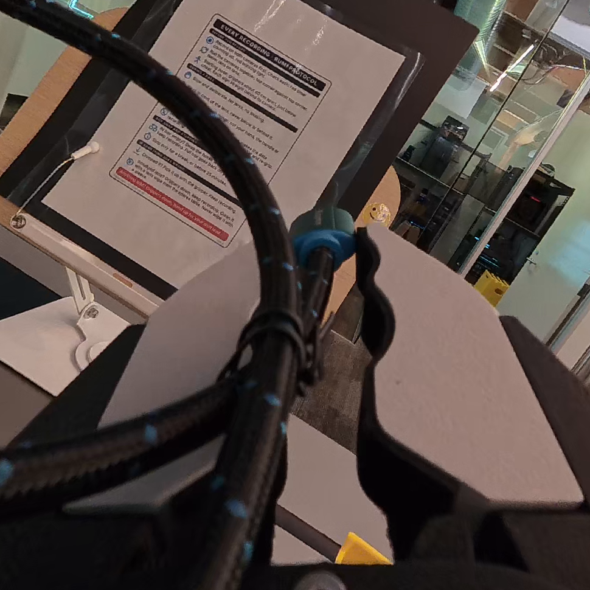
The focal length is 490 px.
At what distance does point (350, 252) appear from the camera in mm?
126

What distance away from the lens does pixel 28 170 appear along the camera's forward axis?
17.54 inches

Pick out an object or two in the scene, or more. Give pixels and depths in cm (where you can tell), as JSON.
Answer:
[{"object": "black braided HDMI cable", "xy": [147, 83]}, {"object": "stand", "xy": [25, 340], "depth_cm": 51.9}]

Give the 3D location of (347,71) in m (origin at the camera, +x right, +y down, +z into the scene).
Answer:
(0.049, -0.204, 0.426)

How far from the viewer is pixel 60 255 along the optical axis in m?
0.425

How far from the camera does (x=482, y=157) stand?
4367 mm

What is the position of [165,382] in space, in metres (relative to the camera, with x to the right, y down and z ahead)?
(-0.021, 0.014, 0.084)

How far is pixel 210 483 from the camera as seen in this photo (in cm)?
6.6

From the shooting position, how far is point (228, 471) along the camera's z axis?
2.53 inches

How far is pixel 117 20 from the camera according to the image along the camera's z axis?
0.455 m

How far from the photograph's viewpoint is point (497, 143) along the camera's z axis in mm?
3807
